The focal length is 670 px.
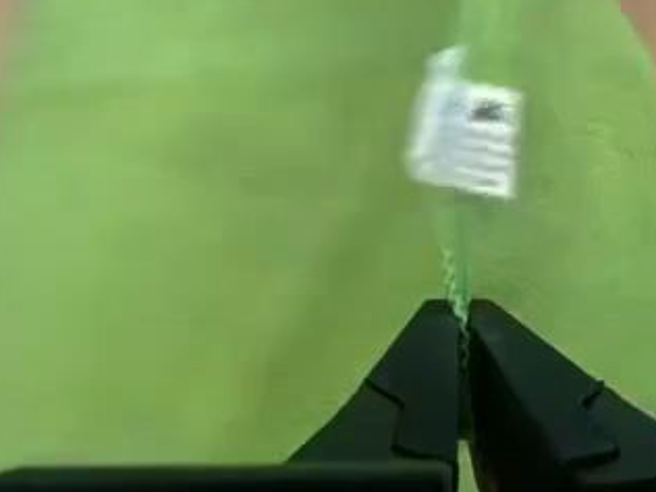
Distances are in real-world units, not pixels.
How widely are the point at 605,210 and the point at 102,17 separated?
0.750ft

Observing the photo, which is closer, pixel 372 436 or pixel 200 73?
pixel 372 436

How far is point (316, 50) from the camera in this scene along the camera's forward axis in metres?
0.264

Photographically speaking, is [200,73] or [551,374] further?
[200,73]

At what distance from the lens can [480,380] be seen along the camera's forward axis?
0.085m

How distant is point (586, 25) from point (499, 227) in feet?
0.292

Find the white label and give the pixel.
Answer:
[466, 138]

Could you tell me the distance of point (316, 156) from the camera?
0.245 metres

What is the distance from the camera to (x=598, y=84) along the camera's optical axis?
22.7cm

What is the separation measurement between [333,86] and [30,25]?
0.151m

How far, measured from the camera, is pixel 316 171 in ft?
0.795

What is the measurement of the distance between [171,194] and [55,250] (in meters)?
0.047

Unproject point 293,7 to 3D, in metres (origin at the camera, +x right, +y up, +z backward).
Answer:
(-0.014, 0.099, -0.277)

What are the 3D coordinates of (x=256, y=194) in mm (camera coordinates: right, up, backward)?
(-25, 19, -245)

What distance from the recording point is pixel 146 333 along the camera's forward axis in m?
0.234

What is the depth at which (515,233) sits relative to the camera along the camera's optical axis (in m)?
0.211

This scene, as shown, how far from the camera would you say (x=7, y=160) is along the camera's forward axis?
0.282 metres

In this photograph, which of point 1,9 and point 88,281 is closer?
point 88,281
